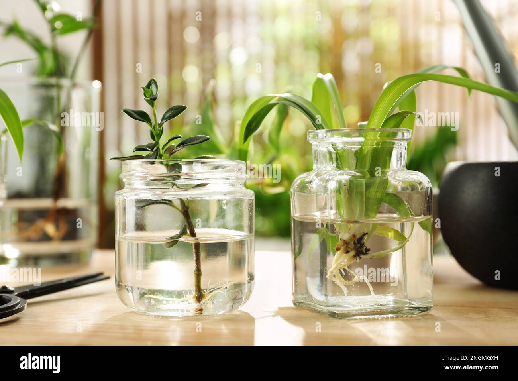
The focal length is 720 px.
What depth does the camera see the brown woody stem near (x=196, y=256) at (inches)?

15.8

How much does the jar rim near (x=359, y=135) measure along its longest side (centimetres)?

6.0

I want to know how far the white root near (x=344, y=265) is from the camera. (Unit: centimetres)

40.5

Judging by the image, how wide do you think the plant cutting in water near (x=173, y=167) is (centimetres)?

5.6

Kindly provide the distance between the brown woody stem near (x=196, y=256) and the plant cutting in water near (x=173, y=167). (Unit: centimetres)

5.1

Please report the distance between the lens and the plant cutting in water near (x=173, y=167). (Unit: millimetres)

404

